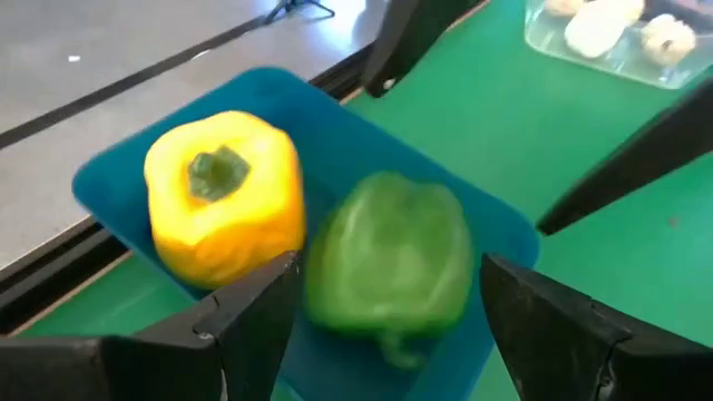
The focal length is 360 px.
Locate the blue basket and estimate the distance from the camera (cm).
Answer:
[333,133], 21.8 cm

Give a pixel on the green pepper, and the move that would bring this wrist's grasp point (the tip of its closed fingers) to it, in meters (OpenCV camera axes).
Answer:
[389,267], offset (0.002, 0.008, 0.042)

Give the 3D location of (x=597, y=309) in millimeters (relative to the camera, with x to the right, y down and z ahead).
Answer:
(46, 20, 68)

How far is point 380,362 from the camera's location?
0.190 meters

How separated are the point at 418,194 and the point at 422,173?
0.084 ft

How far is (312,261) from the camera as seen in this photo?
16.7 cm

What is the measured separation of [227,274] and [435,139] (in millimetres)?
205

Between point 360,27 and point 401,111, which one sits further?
point 360,27

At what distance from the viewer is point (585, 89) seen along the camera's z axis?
1.207 ft

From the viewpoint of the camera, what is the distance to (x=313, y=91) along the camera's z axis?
0.207m

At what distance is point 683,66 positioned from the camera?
0.375 meters

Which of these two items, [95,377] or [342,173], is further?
[342,173]

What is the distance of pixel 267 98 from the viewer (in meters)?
0.210

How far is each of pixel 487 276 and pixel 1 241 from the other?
0.863ft

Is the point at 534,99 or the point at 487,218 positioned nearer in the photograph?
the point at 487,218

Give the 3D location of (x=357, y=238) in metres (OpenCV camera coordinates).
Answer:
(-0.001, 0.015, 0.156)

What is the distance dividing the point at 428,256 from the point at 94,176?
15.1 centimetres

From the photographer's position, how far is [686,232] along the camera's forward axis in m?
0.275

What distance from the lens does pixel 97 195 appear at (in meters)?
0.158
